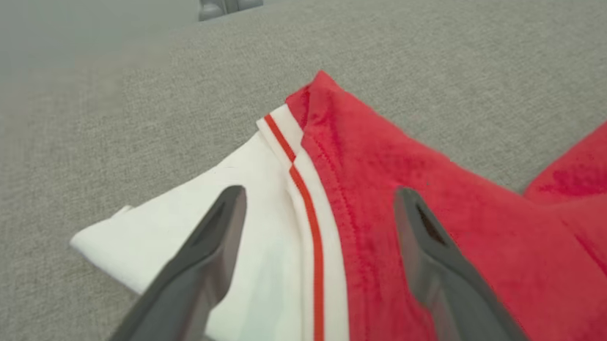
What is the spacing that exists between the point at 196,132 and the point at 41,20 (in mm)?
467

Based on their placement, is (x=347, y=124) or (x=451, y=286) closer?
(x=451, y=286)

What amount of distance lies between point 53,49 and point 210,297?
605mm

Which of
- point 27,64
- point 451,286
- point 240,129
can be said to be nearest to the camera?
point 451,286

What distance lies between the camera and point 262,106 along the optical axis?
205mm

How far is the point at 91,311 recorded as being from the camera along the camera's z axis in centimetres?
13.7

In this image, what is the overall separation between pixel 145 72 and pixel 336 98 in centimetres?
15.8

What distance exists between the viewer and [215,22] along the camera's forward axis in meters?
0.29

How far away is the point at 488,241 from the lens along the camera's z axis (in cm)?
11.1

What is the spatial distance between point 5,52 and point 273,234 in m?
0.58

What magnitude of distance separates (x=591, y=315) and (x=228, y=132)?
0.17 meters

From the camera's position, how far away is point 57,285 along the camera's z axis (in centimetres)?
14.5

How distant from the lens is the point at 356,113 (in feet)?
0.47

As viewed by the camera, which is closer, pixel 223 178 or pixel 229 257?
pixel 229 257

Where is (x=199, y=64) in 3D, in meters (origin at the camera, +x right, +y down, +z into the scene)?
(-0.070, -0.072, 0.244)

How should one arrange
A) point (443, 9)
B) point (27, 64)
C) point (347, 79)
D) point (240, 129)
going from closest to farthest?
point (240, 129) < point (347, 79) < point (443, 9) < point (27, 64)

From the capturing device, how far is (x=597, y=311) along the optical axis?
9.8 cm

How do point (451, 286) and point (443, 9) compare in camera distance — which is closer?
point (451, 286)

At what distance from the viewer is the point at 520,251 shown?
0.11 meters

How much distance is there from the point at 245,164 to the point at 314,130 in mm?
39

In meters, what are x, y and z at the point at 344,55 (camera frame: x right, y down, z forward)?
(0.027, -0.075, 0.234)

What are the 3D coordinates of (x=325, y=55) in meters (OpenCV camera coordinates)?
(0.014, -0.076, 0.236)

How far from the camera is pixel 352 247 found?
0.12 m
